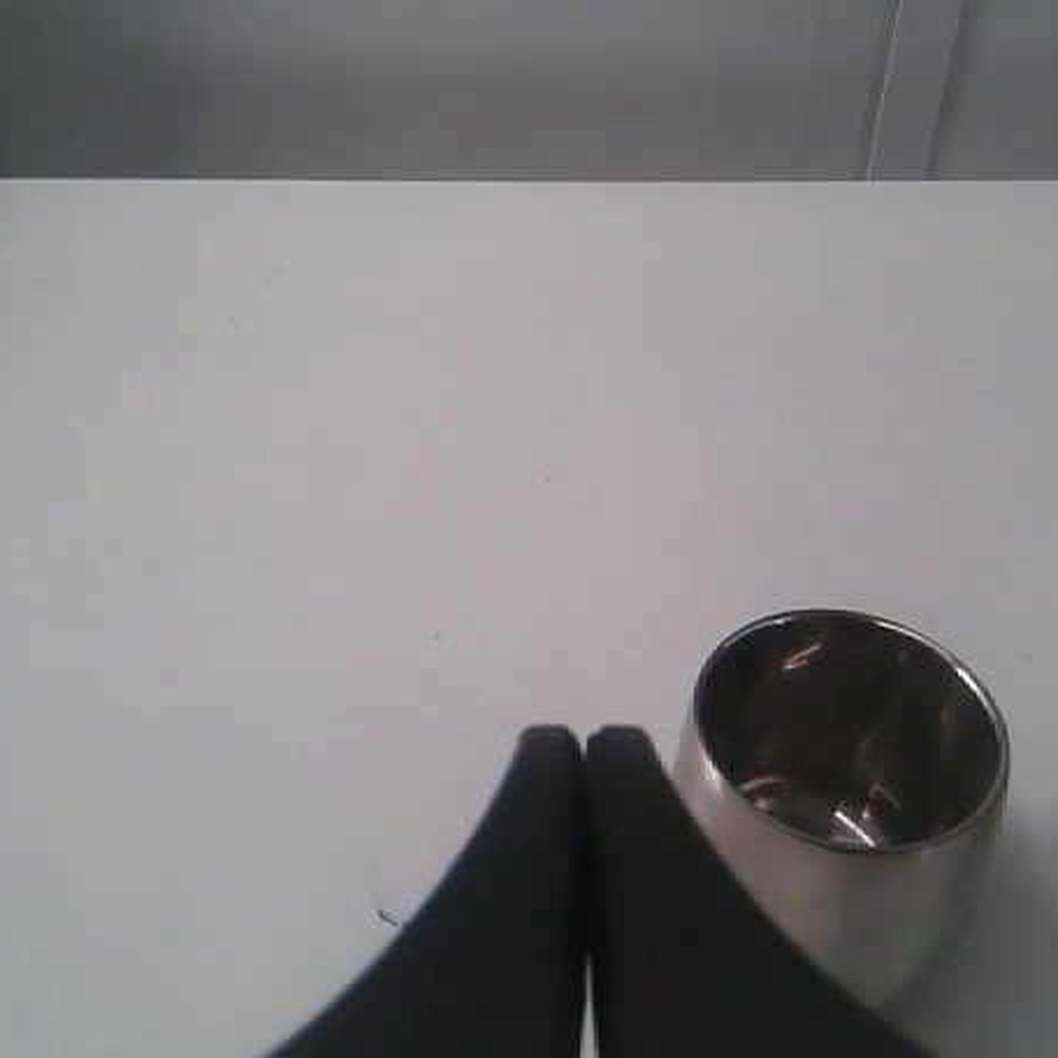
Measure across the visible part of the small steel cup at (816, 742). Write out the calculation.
Real span ≈ 7.8 cm
Edge pixels: (720, 646), (976, 902)
Span in pixels = √((976 − 720)² + (902 − 646)²) = 362 px
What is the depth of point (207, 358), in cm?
50.2
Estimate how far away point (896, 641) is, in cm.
26.7
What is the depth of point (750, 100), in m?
0.997
